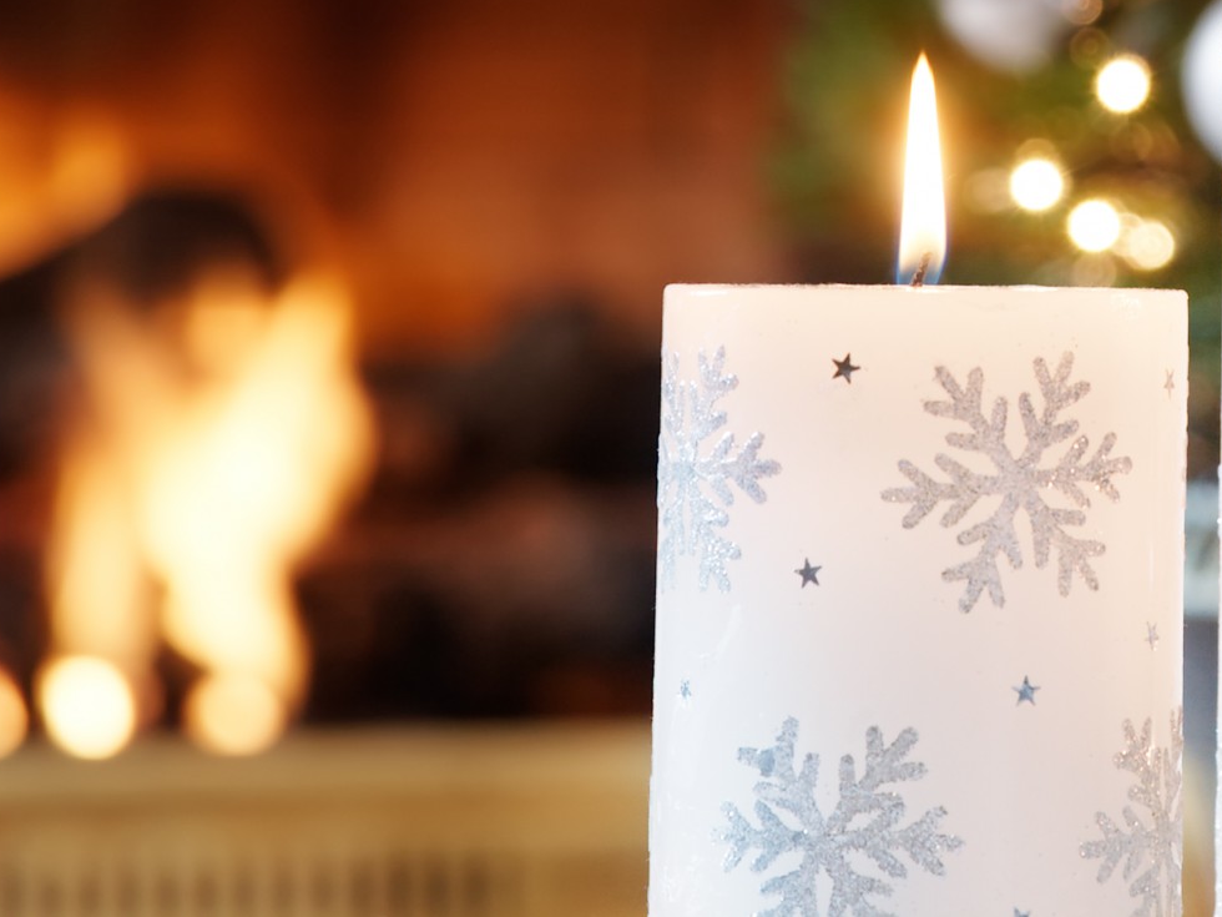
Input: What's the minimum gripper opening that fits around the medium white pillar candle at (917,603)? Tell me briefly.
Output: Roughly 71 millimeters.
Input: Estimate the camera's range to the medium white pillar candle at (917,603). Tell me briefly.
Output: 534 millimeters from the camera.
